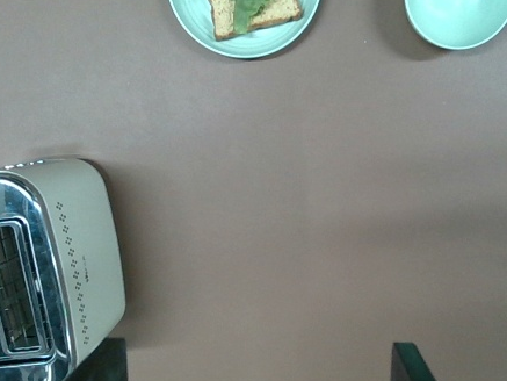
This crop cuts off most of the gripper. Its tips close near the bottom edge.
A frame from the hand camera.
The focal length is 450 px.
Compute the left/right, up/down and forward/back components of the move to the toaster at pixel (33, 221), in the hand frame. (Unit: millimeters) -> 254 to the left, 11 up and 299 forward
